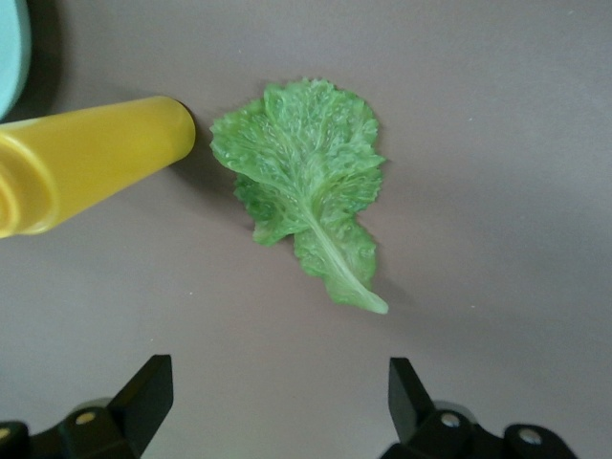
Which is nearer the fingertip pads, the mint-green plate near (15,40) or the yellow mustard bottle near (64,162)? Answer: the yellow mustard bottle
Compute the distance along the gripper's forward axis from the finger tips to the green lettuce leaf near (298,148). Roughly is fine. Answer: about 0.10 m
